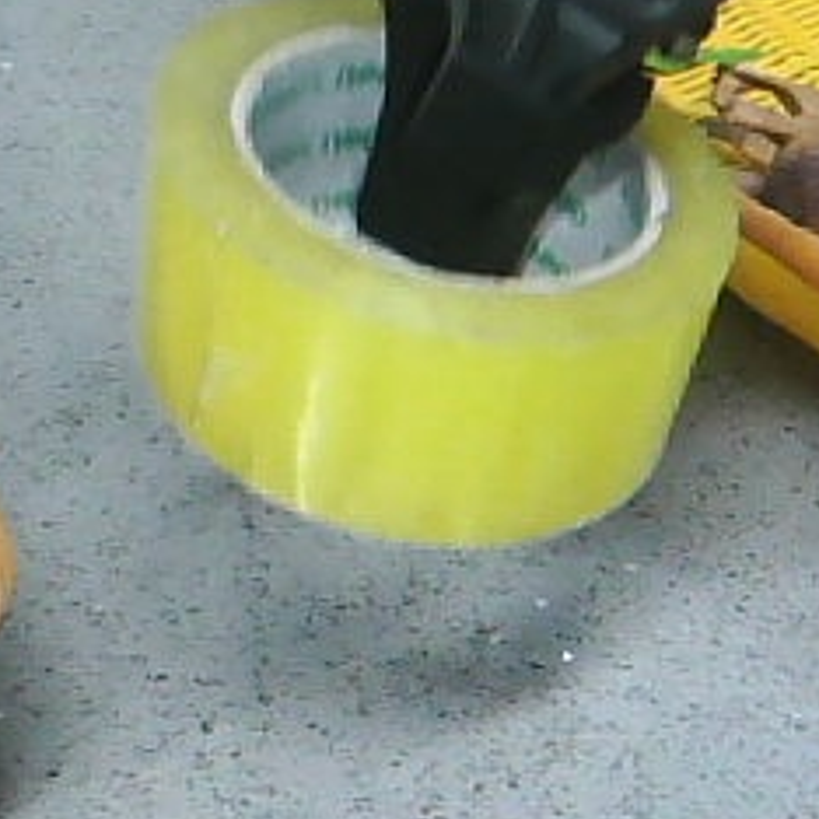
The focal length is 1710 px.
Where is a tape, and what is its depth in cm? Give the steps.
Position in the image: (404, 400)
Edges: (152, 185), (683, 384)
Size in the image = √((683 - 152)² + (384 - 185)²) = 567 px
Physical size ≈ 10.7 cm
Depth = focal length · physical size / size in the image = 1710 · 10.7 / 567 = 32.3 cm
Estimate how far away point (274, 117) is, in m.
0.344
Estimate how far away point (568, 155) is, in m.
0.328
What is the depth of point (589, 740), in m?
0.390
